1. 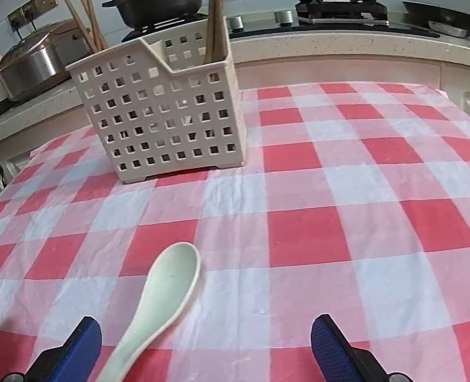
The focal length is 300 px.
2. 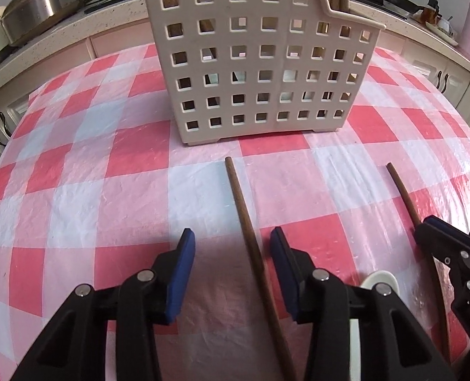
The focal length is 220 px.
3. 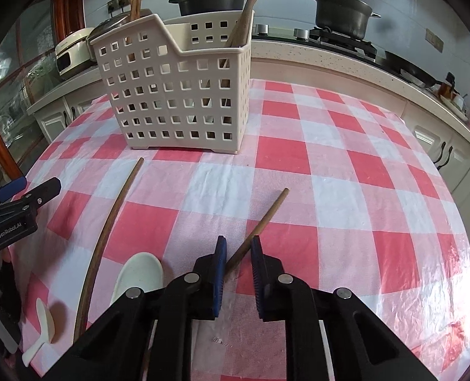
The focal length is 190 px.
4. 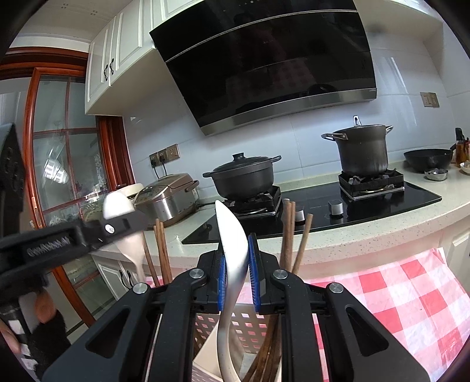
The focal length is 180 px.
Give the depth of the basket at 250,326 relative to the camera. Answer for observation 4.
17.0 centimeters
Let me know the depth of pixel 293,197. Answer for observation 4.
71.5 centimeters
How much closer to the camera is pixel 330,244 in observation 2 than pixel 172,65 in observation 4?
51.0 centimeters
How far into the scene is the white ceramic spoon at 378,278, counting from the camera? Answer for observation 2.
9.7 centimeters
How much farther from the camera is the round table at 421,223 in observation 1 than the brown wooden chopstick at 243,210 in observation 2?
5.9 centimeters
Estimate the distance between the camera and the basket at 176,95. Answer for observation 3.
15.0 centimeters
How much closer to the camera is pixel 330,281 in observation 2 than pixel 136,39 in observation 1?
15.3 centimeters
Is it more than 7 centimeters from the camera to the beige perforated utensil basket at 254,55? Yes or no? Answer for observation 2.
yes
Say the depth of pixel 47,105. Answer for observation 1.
53.4 centimeters
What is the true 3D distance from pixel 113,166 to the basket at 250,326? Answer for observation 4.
144.7 centimeters
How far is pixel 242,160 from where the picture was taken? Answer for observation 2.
16.4 centimeters
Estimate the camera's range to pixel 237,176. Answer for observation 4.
59.2 centimeters
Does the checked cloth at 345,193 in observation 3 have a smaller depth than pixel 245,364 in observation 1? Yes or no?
no
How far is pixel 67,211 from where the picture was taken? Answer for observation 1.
30.6 centimeters
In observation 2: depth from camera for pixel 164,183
15.4 centimeters
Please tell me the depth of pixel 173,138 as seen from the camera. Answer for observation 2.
17.7 centimeters
